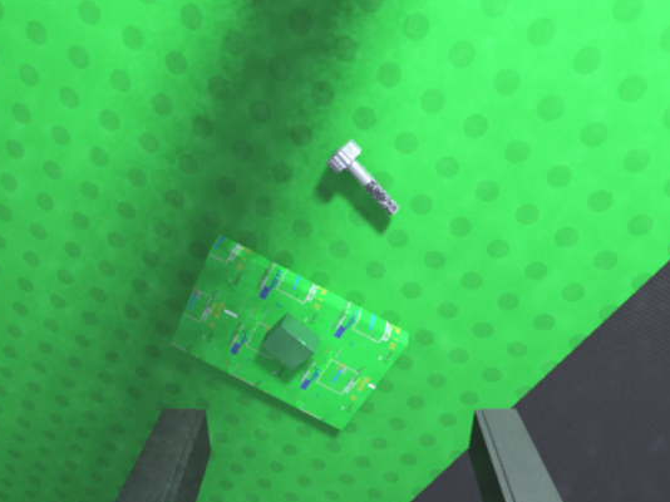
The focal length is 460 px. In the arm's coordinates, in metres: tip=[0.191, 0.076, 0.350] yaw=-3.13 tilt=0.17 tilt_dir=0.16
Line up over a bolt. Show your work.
Bolt: at (360, 175)
Spot straight below the gripper: (404, 126)
Gap right in the picture ≈ -0.031 m
Gap up in the picture ≈ -0.036 m
Picture right, in the arm's axes = (cos(yaw), sin(yaw)) = (cos(-3.13), sin(-3.13)) = (-1.000, -0.012)
Picture up, in the arm's axes = (-sin(yaw), cos(yaw)) = (0.012, -1.000)
Move = gap right × picture right + gap up × picture up = -0.031 × (-1.000, -0.012) + (-0.036) × (0.012, -1.000) = (0.031, 0.036) m
New position = tip + move = (0.191, 0.076) + (0.031, 0.036) = (0.222, 0.112) m
Length of the move = √(0.031² + 0.036²) = 0.048 m
Lined up before moving (within 0.02 m)? 0.048 ≥ 0.02, so no
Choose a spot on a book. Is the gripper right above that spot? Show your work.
Book: at (256, 304)
Spot straight below the gripper: (404, 126)
Gap right in the picture ≈ -0.132 m
Gap up in the picture ≈ -0.175 m
Picture right, in the arm's axes = (cos(yaw), sin(yaw)) = (cos(-3.13), sin(-3.13)) = (-1.000, -0.012)
Picture up, in the arm's axes = (-sin(yaw), cos(yaw)) = (0.012, -1.000)
Move = gap right × picture right + gap up × picture up = -0.132 × (-1.000, -0.012) + (-0.175) × (0.012, -1.000) = (0.130, 0.177) m
New position = tip + move = (0.191, 0.076) + (0.130, 0.177) = (0.321, 0.253) m
Length of the move = √(0.130² + 0.177²) = 0.220 m
Lined up (within 0.02 m)? 0.220 ≥ 0.02, so no
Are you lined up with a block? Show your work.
Block: at (290, 341)
Spot straight below the gripper: (404, 126)
Gap right in the picture ≈ -0.092 m
Gap up in the picture ≈ -0.198 m
Picture right, in the arm's axes = (cos(yaw), sin(yaw)) = (cos(-3.13), sin(-3.13)) = (-1.000, -0.012)
Picture up, in the arm's axes = (-sin(yaw), cos(yaw)) = (0.012, -1.000)
Move = gap right × picture right + gap up × picture up = -0.092 × (-1.000, -0.012) + (-0.198) × (0.012, -1.000) = (0.090, 0.199) m
New position = tip + move = (0.191, 0.076) + (0.090, 0.199) = (0.281, 0.275) m
Length of the move = √(0.090² + 0.199²) = 0.218 m
Lined up (within 0.02 m)? 0.218 ≥ 0.02, so no
